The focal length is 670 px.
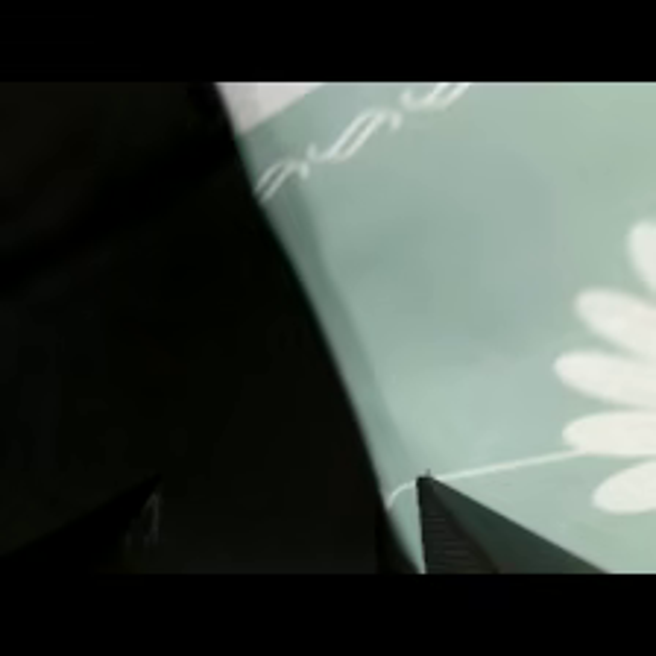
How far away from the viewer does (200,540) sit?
29.5 cm

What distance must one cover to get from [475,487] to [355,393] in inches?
2.01

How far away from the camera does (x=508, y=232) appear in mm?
195

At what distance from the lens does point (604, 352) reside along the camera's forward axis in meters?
0.192

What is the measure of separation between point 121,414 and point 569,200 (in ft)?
0.654

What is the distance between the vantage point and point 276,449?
260 mm

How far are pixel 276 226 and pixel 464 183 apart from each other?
6.6 centimetres

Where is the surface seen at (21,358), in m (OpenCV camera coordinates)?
(-0.125, -0.003, 0.318)

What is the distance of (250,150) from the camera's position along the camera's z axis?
230 millimetres

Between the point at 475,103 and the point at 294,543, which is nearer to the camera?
the point at 475,103

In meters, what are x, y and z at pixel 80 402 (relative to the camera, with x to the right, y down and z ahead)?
(-0.094, 0.018, 0.308)

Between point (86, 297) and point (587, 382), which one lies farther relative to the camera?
point (86, 297)

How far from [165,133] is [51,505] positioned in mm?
195

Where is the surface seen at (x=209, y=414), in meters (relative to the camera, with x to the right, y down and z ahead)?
(-0.031, 0.020, 0.273)

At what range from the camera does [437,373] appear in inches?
8.62

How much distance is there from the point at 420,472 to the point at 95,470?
0.161m

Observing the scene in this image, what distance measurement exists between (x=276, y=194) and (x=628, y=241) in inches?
4.32

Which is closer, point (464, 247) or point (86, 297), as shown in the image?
point (464, 247)

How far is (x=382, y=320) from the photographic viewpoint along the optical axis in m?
0.224

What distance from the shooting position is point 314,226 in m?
0.226

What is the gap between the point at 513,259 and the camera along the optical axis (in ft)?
0.645
